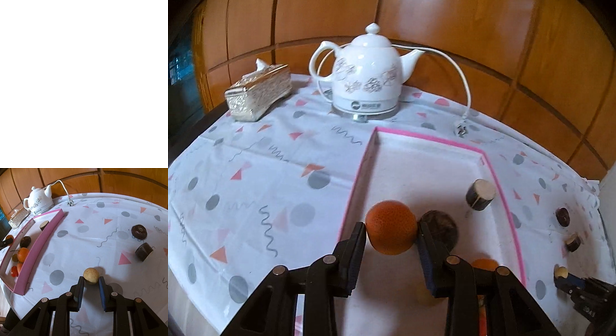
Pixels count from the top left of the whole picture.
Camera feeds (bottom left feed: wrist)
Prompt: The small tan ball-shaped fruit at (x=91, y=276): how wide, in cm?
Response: About 2.4 cm.

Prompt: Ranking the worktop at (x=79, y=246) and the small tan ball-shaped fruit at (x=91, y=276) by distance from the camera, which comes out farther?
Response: The worktop.

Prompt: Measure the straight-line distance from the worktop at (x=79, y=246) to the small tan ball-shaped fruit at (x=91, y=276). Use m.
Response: About 0.080 m.

